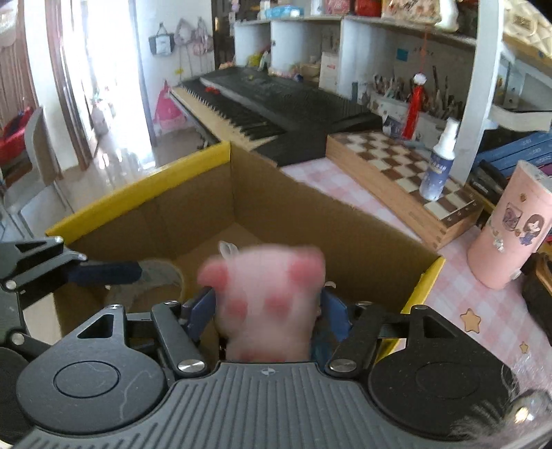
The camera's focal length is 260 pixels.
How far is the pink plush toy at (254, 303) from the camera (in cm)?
12.6
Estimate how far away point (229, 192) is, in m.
0.299
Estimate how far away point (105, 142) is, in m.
2.485
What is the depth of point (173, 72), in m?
1.891
